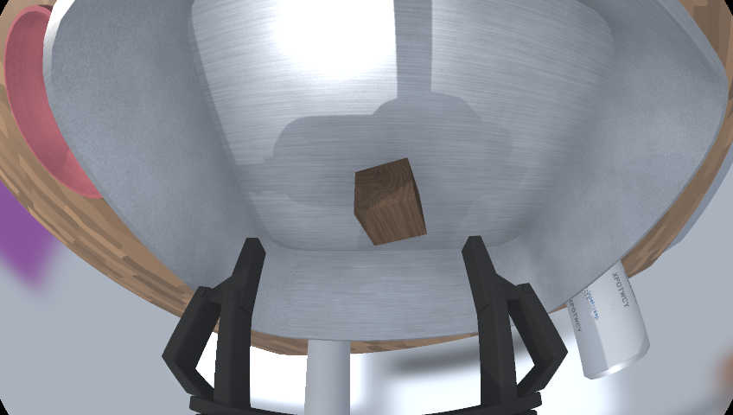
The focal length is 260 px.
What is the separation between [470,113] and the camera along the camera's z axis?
0.112 metres

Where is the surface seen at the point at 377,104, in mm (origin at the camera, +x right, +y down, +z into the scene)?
(5, -47, 110)

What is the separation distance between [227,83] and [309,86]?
4.0cm

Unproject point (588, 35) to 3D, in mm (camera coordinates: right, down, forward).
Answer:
(106, -82, 70)

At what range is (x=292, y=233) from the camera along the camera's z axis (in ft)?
0.604

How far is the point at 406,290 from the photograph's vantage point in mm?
179

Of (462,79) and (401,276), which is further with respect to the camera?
(401,276)

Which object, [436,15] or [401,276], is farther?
[401,276]

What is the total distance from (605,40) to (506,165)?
9.7 cm

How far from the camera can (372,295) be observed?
0.581ft

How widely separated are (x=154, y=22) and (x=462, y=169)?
6.37 inches

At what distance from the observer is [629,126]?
76mm

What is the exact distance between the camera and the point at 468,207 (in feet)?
0.535

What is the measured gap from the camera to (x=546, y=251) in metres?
0.156

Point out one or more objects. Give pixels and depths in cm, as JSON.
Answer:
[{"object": "bin", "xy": [370, 92], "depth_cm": 10.5}, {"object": "can", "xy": [608, 324], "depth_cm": 9.6}, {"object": "block", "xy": [388, 202], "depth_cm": 11.7}]

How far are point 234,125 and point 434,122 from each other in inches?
3.92

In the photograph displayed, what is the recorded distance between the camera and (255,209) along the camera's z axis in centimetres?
16.3

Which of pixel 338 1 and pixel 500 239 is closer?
pixel 338 1
